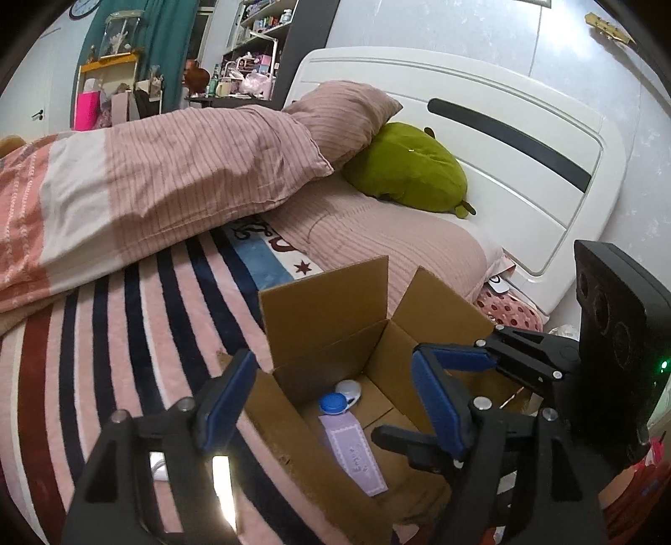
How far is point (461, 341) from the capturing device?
210 mm

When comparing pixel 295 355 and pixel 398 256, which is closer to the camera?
pixel 295 355

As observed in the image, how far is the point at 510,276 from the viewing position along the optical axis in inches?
22.14

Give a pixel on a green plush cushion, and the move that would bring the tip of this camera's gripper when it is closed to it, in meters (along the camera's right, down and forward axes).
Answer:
(409,169), offset (0.176, -0.304, 0.416)

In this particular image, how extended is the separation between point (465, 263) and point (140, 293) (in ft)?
1.913

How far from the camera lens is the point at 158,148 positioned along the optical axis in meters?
0.355

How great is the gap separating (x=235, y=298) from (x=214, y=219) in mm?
158

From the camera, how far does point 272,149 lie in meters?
0.444

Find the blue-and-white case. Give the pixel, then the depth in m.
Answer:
(342, 398), 0.267 m

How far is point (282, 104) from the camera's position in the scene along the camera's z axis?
1158 millimetres

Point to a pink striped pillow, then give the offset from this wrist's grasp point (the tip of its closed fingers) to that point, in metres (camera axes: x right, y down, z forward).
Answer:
(344, 115), offset (0.022, -0.401, 0.341)

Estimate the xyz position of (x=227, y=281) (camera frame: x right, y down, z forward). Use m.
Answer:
(-0.184, -0.004, 0.417)

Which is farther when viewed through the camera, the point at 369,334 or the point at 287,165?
the point at 287,165

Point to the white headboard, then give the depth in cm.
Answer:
(503,138), 49.6 cm

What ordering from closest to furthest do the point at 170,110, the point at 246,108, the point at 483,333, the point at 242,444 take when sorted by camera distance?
the point at 483,333, the point at 242,444, the point at 246,108, the point at 170,110

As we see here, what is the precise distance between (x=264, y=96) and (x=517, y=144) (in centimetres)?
129.6

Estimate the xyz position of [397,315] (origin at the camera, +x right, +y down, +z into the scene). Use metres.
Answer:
(0.065, 0.032, 0.261)

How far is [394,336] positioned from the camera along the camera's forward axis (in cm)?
26.9

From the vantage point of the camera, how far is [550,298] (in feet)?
1.591

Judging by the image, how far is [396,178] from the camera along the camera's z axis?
56.6 centimetres

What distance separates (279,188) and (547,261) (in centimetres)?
65.7
